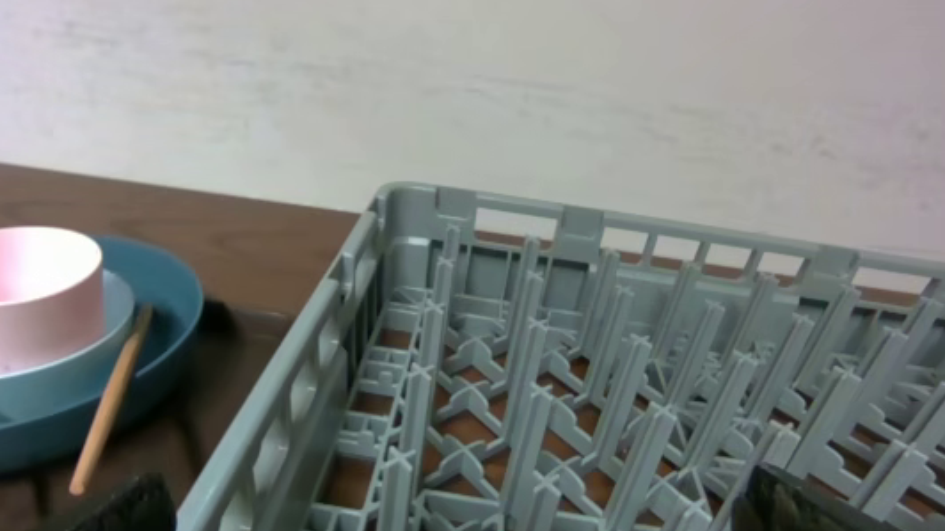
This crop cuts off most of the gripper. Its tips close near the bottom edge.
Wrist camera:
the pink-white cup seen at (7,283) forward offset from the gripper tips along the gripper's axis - 0.203m
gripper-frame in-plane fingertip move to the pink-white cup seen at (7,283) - left 0.230m; down 0.042m
